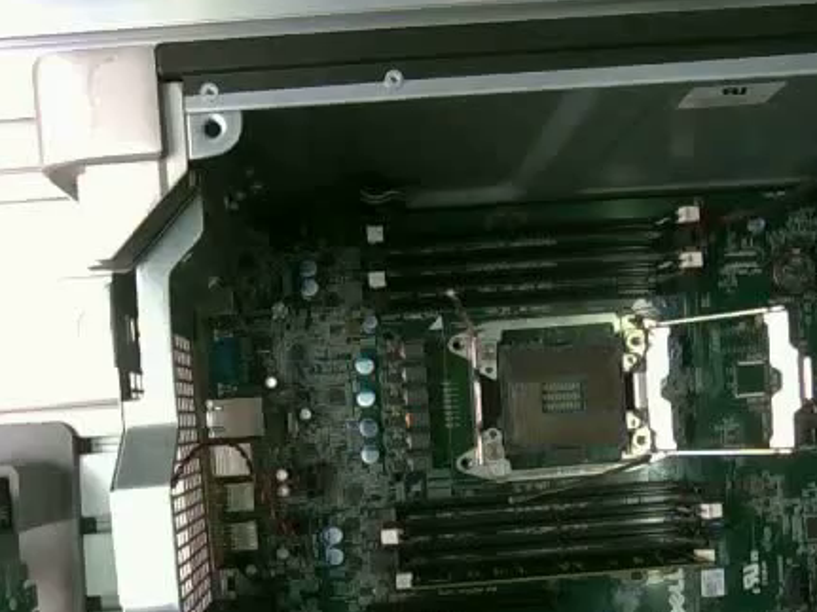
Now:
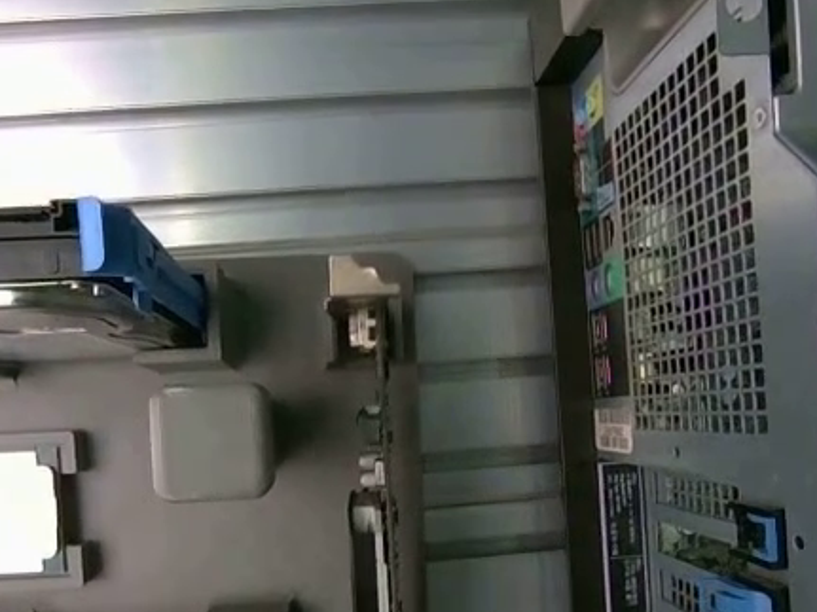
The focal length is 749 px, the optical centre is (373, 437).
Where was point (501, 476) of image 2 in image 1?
out of view
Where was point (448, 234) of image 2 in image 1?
[107, 402]
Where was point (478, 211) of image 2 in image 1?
hidden
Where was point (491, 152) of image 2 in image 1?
hidden
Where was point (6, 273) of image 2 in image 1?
out of view
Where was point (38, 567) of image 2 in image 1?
out of view
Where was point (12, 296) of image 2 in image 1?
out of view
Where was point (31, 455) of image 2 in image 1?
out of view
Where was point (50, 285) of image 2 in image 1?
out of view
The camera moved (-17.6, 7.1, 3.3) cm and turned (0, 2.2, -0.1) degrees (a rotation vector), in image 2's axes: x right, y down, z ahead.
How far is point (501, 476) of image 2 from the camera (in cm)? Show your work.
Match in image 1: out of view, so can't triangulate
Estimated depth ≈ 32.7 cm
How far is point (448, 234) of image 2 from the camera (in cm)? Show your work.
Match in image 1: (107, 402)
Lens distortion: small
With the camera's turn undone = (107, 402) rotated by (0, -2.2, 0.1) degrees = (74, 401)
Shift in x = 74 − 448 = -374 px
Pixels from centre = 74 − 373 = -299 px
Depth = (focal length × move right − pixels from centre × move ahead) ÷ shift = (749 × (-17.6) − (-299) × 3.3) ÷ (-374) = (-13182.4 − (-986.7)) ÷ (-374) = -12195.7 ÷ (-374) = 32.6 cm
